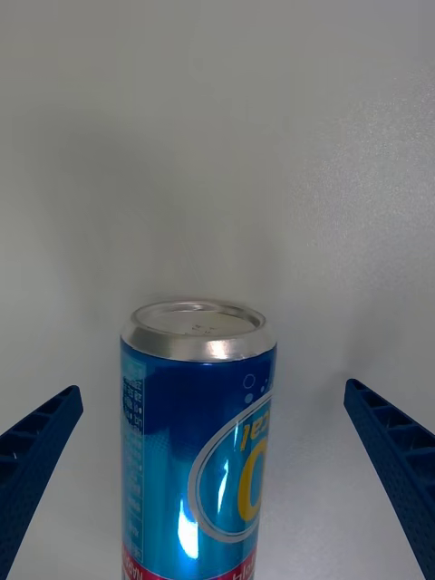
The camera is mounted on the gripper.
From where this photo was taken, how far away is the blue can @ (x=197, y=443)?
10 centimeters
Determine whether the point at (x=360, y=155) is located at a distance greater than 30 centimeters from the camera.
No
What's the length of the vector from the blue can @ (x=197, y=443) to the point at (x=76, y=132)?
13 centimeters
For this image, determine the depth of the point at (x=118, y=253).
15 centimeters
